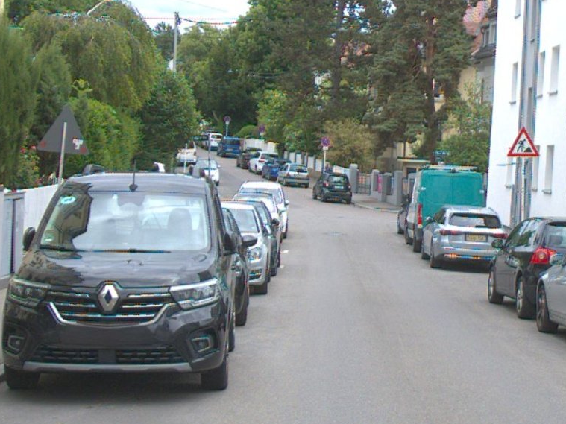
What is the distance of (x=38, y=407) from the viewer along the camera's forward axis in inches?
372

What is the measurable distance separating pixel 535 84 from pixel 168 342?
28.8 metres

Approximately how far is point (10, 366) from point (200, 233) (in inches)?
99.3

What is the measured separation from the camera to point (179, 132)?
41.3m

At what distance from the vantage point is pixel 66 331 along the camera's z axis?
369 inches

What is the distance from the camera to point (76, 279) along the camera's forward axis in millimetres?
9405

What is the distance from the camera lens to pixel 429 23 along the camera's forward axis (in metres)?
65.8

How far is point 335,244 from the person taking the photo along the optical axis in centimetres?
3670

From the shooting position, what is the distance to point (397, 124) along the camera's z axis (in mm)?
63119

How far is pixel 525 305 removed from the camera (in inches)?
692

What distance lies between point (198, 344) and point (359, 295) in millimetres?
11156

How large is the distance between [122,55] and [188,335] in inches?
1011

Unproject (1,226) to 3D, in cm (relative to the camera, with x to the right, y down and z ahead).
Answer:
(-396, 19, 1757)

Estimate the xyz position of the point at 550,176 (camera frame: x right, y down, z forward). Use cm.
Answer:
(777, -99, 3444)

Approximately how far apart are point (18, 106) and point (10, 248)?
347cm

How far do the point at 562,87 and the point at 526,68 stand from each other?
5808 millimetres

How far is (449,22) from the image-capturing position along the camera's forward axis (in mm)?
62975

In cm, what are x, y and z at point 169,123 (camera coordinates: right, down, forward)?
(-362, -274, 3938)
